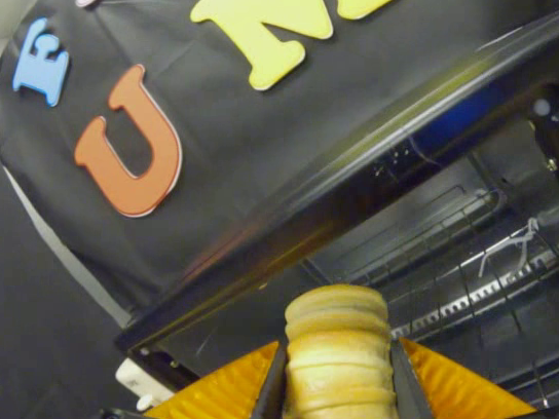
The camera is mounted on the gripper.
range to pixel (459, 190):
29 centimetres.
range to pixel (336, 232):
10 centimetres.
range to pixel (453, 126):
8 centimetres.
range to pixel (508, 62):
6 centimetres.
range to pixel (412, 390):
9 centimetres.
